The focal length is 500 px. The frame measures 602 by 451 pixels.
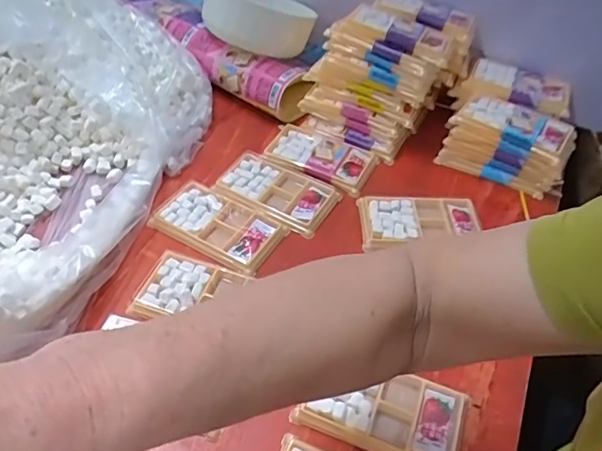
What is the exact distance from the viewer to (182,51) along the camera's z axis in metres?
0.70

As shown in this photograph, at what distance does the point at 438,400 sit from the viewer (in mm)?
431

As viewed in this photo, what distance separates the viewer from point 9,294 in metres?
0.41

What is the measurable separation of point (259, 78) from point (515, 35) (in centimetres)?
35.2

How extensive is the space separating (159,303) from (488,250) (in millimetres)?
315

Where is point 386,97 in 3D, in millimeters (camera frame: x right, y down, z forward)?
(109, -164, 648)

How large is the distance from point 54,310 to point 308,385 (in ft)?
0.95

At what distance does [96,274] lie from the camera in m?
0.50

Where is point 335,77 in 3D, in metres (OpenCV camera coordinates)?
(0.045, -0.191, 0.652)

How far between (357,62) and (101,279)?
1.315 ft

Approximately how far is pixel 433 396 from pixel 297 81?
17.53 inches

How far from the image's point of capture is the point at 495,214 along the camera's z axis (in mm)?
620

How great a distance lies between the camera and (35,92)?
1.971 ft

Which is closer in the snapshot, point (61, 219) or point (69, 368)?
point (69, 368)

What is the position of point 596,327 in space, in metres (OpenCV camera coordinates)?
(0.145, 0.050, 0.247)

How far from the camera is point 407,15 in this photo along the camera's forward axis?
2.187ft

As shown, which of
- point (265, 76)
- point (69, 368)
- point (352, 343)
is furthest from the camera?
point (265, 76)

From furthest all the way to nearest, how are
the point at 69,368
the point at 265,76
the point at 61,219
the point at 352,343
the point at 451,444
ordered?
1. the point at 265,76
2. the point at 61,219
3. the point at 451,444
4. the point at 352,343
5. the point at 69,368

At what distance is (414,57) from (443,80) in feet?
0.29

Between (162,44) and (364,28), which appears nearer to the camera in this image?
(364,28)

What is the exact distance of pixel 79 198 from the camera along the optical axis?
1.889ft

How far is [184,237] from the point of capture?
1.780 feet

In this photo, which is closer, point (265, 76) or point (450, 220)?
point (450, 220)
